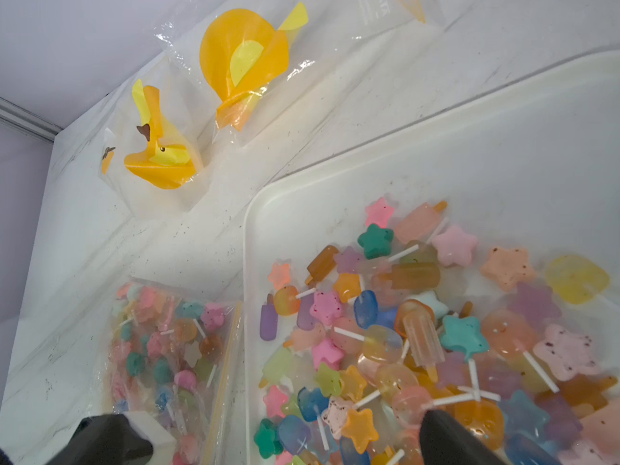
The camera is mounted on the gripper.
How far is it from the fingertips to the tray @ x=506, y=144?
20.6 cm
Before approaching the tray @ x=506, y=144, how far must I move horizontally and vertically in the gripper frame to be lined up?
14.4 cm to the right, then 5.4 cm up
